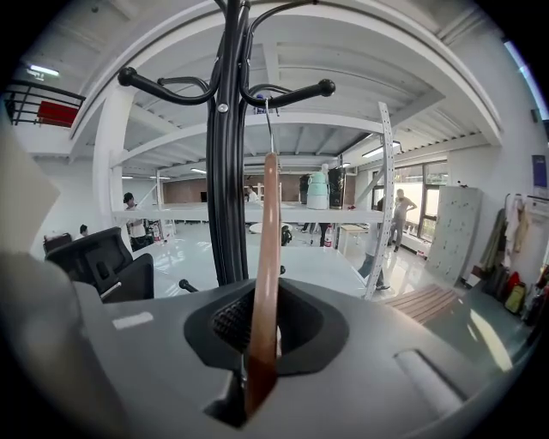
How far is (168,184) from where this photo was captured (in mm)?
4937

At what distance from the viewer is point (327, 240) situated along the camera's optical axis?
106.6 cm

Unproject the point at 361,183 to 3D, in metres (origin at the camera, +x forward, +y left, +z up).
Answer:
(4.079, -3.110, 1.155)

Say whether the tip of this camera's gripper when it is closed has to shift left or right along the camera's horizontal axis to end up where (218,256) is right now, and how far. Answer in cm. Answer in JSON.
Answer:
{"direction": "left", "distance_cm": 7.0}

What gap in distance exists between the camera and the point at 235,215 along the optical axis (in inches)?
6.30

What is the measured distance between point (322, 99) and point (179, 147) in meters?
1.86

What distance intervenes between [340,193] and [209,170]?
55.7 centimetres

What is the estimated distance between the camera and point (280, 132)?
2.058 feet

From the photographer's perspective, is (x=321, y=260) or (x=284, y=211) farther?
(x=321, y=260)

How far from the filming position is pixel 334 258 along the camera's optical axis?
92.9 centimetres

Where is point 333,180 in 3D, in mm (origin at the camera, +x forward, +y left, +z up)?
(555, -268, 160)

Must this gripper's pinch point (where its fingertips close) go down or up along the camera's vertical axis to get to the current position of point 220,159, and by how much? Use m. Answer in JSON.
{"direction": "up", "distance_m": 0.118}

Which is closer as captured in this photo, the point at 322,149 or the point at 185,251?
the point at 322,149

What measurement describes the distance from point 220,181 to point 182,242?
147.5 centimetres

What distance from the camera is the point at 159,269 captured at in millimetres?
705

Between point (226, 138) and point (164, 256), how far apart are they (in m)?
1.25

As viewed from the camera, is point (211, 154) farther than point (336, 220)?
No

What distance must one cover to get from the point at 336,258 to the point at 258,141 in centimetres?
101.4

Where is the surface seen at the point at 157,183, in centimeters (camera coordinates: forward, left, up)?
(113.9, 131.6, 35.1)

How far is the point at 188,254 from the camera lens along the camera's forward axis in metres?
0.98

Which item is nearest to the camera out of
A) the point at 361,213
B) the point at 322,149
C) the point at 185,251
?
the point at 361,213

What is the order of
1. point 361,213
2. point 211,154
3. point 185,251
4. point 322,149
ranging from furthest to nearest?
point 185,251
point 322,149
point 361,213
point 211,154

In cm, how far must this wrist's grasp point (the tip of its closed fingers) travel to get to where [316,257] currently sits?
96.4

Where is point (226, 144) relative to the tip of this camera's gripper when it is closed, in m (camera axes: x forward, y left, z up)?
(0.032, 0.050, 0.137)

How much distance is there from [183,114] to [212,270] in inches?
92.02

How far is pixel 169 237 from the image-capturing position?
3.701ft

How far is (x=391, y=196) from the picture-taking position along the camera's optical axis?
48.2cm
